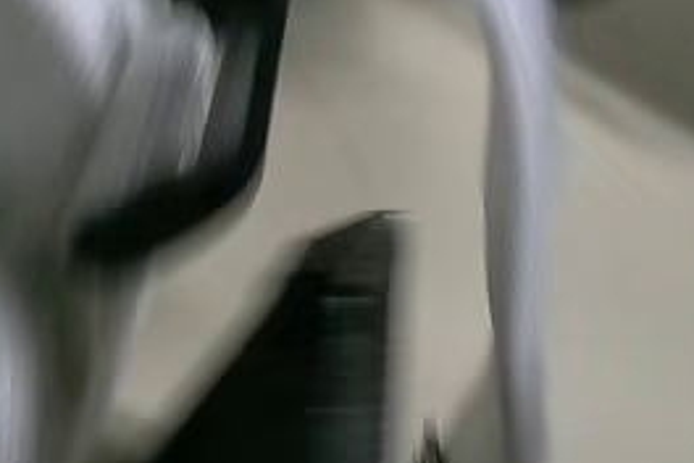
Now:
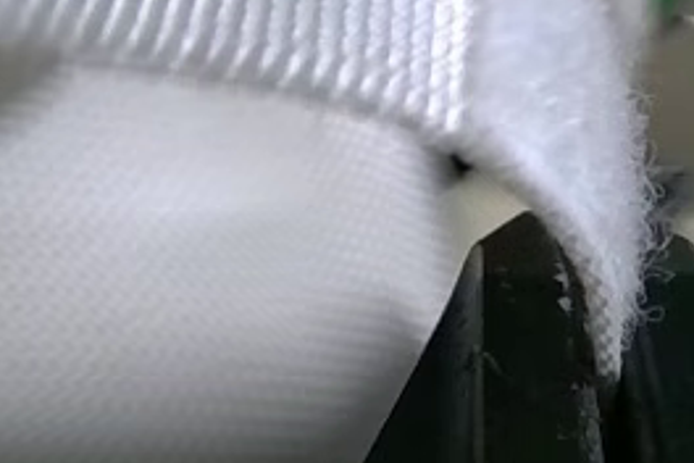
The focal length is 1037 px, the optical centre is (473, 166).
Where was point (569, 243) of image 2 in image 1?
moved
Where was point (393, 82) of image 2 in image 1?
moved
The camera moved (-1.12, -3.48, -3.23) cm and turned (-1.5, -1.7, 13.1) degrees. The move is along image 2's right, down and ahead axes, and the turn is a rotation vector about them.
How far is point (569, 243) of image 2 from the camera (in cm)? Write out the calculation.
Same point in image 1: it moved, so can't triangulate
Estimated depth ≈ 7.2 cm
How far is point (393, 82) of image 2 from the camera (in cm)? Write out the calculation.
Same point in image 1: it moved, so can't triangulate
Estimated depth ≈ 6.5 cm
